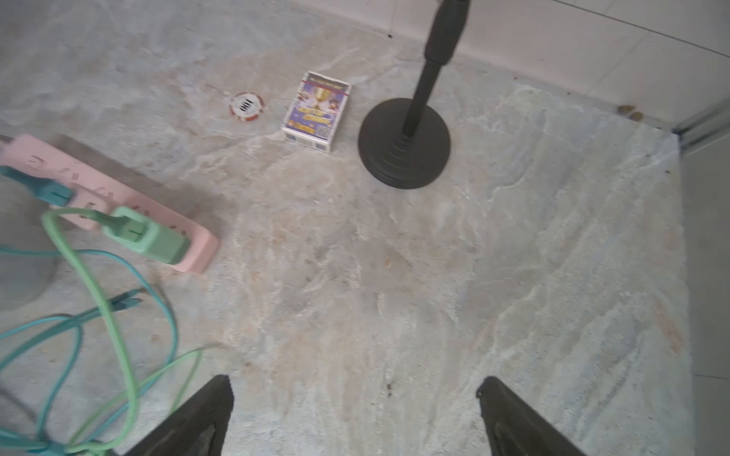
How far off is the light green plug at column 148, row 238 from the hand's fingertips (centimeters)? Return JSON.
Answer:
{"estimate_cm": 20.3}
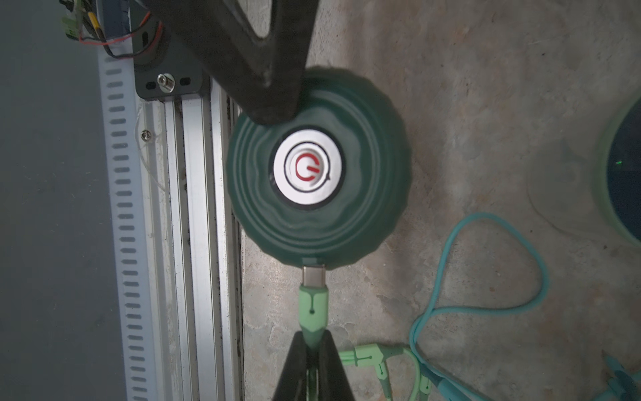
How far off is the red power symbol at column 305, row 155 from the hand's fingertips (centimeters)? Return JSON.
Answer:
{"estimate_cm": 7.1}
